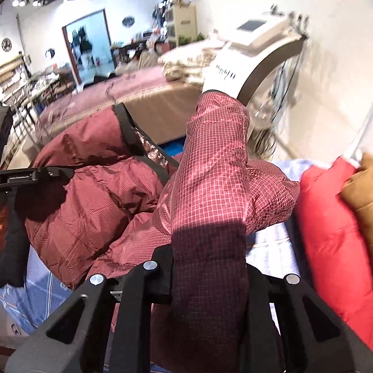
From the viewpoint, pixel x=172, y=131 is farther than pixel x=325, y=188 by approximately 102.7 centimetres.
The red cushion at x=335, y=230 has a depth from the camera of 20.5 centimetres.
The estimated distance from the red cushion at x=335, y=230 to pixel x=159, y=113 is 115.5 centimetres.
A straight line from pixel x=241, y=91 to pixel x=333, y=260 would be 69.3 centimetres long.
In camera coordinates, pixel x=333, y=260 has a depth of 19.3 centimetres.
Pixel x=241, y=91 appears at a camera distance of 64.5 centimetres.
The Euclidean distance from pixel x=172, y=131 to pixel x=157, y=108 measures 23.1 centimetres.
